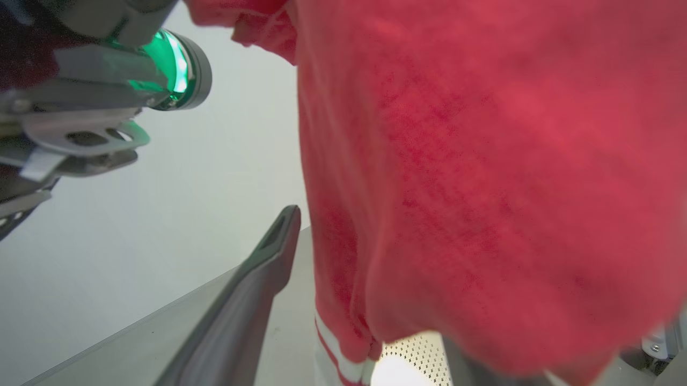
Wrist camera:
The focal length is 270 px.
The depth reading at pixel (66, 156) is 72 millimeters.
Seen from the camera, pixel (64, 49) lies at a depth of 73 millimeters.
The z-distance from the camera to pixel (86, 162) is 78 millimeters.
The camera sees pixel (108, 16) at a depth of 72 millimeters.
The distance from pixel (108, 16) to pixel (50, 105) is 31 millimeters.
